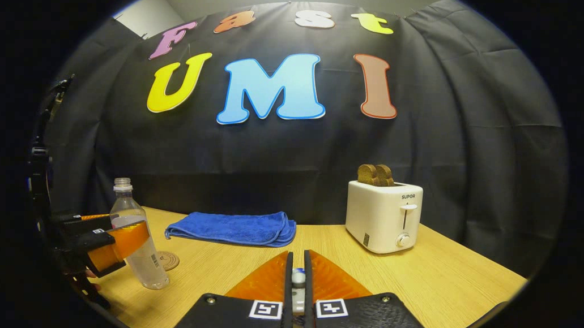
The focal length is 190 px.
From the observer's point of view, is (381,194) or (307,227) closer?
(381,194)

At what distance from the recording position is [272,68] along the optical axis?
1.817 ft

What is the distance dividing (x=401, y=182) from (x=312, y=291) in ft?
1.934

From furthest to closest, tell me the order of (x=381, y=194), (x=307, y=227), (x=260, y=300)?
(x=307, y=227) > (x=381, y=194) > (x=260, y=300)

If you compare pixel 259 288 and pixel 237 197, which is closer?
pixel 259 288

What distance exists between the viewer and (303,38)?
563 millimetres

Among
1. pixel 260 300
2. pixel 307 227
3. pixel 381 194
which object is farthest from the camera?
pixel 307 227

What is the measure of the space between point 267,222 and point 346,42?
0.812 metres

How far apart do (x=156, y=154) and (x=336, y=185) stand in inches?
26.23

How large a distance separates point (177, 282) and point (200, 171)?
1.359ft

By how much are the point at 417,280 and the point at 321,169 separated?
0.425 meters

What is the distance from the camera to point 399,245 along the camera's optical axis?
11.45 inches

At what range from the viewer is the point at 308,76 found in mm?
550

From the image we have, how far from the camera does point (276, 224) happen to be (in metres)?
0.468

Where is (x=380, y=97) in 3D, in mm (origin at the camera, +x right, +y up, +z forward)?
(312, 273, 549)

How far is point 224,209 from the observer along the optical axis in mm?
548

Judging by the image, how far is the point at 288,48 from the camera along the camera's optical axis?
1.837 ft

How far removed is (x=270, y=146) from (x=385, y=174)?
33.5 centimetres

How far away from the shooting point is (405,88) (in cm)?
55.1

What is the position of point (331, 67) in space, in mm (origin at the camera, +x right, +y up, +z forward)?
(138, 397, 552)

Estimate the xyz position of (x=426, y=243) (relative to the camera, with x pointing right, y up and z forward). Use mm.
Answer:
(341, -222, 320)

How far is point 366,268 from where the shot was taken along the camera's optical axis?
268 millimetres

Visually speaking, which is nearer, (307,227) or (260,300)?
(260,300)
